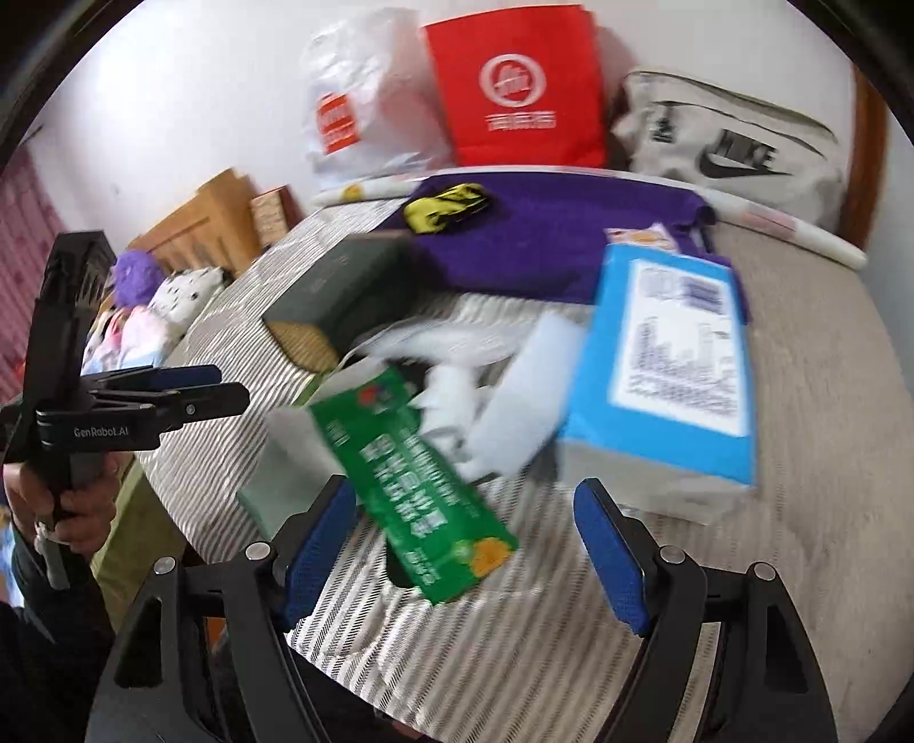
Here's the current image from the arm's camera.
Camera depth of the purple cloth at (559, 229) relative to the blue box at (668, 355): farther.
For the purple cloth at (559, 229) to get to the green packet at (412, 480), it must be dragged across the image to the left.
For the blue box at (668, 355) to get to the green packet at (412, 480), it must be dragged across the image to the left.
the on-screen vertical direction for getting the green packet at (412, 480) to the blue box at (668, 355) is up
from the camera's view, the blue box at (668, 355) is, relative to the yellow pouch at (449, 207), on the right.
